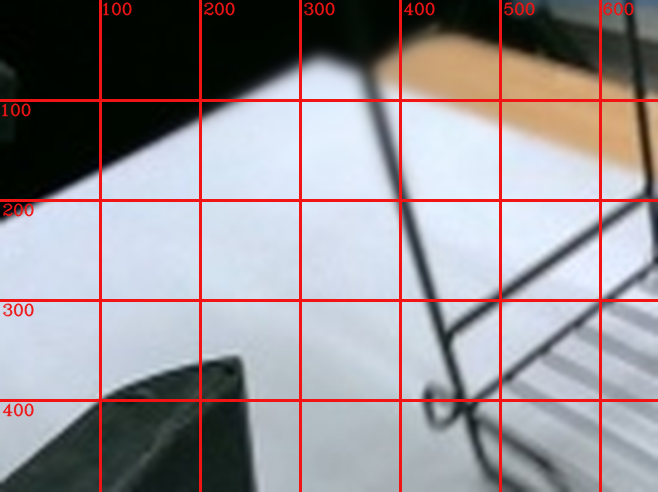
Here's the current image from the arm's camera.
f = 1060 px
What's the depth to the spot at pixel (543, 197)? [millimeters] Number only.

527

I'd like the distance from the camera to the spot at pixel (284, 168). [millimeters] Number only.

624

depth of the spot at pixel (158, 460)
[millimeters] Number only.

81

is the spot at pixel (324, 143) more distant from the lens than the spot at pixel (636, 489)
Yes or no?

Yes

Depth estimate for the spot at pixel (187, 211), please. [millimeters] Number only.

612

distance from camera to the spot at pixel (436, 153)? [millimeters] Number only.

594

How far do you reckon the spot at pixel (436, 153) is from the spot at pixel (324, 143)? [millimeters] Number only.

75

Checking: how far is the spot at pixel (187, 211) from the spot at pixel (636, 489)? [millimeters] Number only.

330

